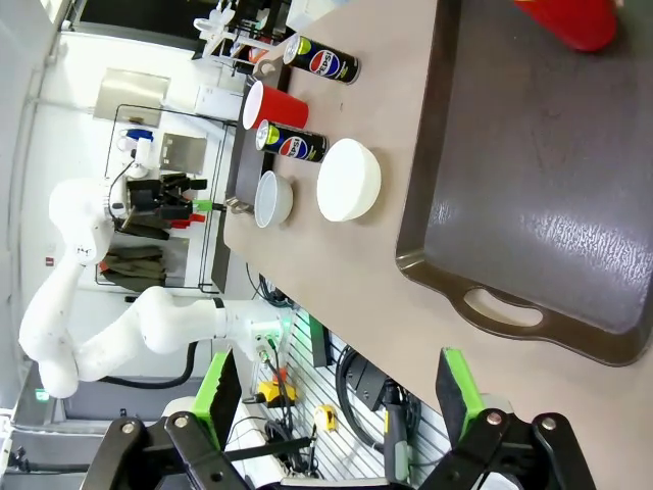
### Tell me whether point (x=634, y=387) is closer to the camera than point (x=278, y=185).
yes

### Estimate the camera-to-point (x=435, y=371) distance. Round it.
0.38 m

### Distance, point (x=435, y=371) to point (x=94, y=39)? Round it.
4.63 m

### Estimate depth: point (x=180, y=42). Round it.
3.52 m

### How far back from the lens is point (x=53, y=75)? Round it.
2.97 m

